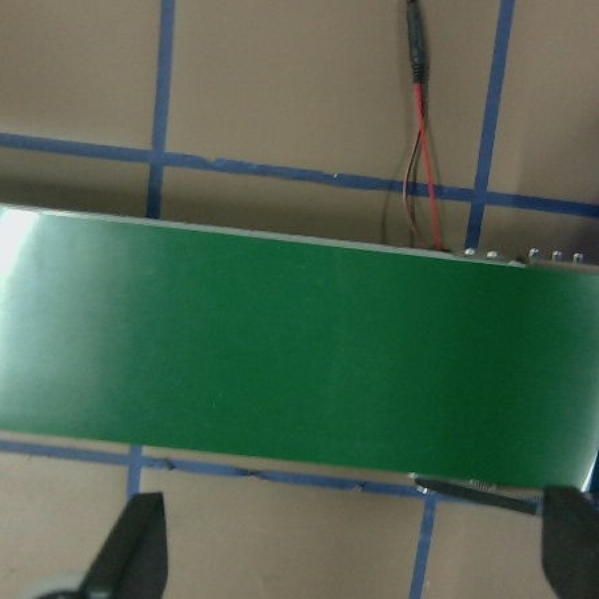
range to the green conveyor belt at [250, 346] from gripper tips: 26.3 cm
